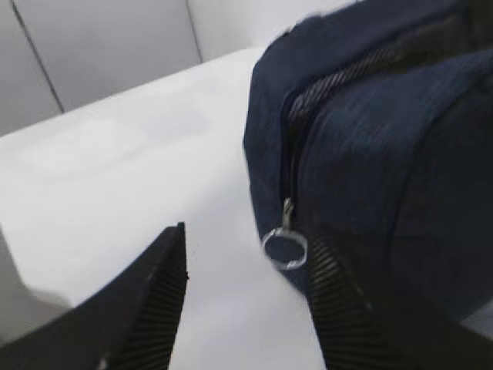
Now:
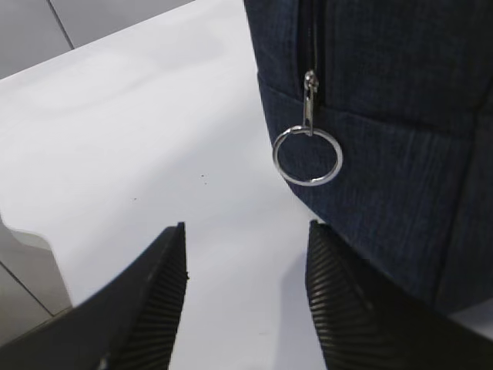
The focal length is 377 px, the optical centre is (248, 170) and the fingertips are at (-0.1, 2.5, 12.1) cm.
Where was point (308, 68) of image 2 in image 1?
[286, 196]
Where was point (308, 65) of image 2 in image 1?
[286, 194]
